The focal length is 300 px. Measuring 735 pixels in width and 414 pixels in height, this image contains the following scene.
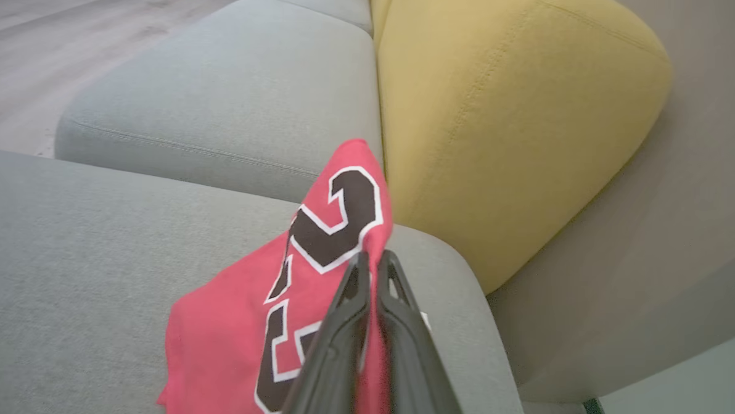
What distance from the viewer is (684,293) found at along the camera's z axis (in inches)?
13.70

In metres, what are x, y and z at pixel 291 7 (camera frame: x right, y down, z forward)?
(-0.334, -0.875, 1.399)

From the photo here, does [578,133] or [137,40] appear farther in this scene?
[137,40]

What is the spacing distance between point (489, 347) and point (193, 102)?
24.17 inches

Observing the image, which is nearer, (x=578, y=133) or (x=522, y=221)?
(x=578, y=133)

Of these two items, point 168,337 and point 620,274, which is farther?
point 620,274

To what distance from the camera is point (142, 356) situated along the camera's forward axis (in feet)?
0.716

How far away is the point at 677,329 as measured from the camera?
413 mm

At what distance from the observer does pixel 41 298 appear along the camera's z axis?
0.226m

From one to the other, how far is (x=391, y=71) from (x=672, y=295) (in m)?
0.767

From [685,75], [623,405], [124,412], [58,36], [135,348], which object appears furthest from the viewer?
[58,36]

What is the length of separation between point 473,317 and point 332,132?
435 millimetres

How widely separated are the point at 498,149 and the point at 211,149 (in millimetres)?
437

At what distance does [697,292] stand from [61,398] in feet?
2.092

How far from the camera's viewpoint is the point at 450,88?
42.7 centimetres

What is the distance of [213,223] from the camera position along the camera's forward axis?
13.77 inches

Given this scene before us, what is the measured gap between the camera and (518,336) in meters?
0.588

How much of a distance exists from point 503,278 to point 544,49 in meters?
0.415

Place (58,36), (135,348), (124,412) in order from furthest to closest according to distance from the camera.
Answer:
(58,36)
(135,348)
(124,412)

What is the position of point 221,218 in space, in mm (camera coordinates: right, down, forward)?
(-174, 13, 362)

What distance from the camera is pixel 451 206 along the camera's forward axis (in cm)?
48.4

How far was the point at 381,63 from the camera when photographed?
1.108 m

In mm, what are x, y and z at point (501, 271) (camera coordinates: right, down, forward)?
(265, 128, 586)
